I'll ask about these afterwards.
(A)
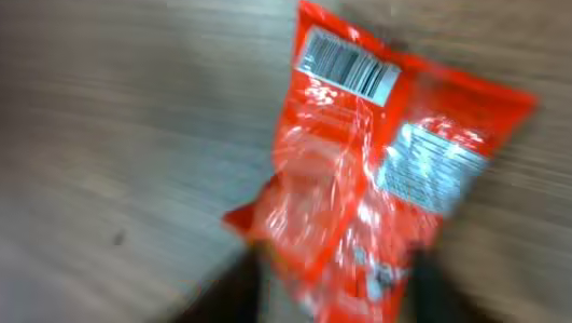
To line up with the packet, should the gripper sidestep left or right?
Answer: right
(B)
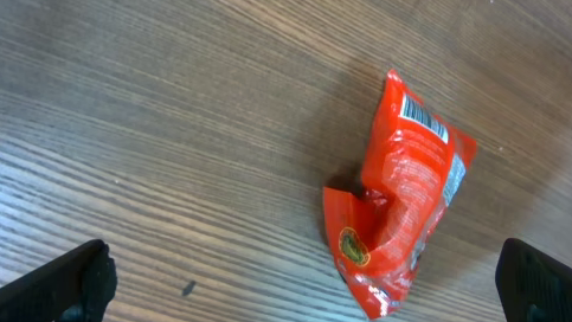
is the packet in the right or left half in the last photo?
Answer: right
